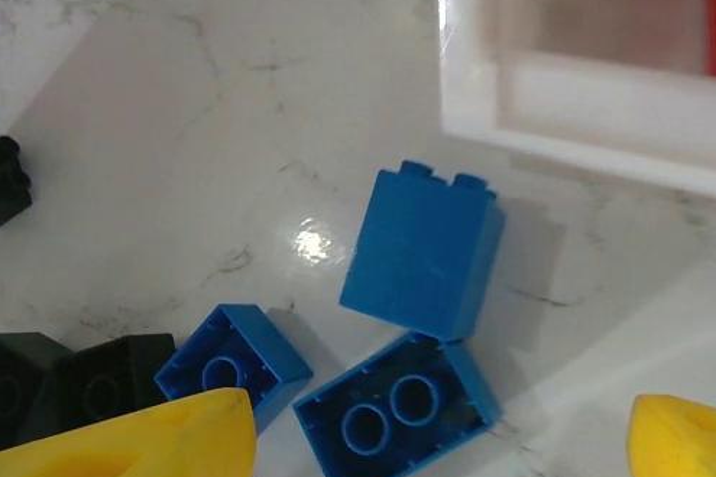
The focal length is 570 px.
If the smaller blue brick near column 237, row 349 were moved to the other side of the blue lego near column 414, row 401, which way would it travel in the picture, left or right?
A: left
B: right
B: right
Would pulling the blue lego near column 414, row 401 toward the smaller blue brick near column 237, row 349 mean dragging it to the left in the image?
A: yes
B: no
A: yes
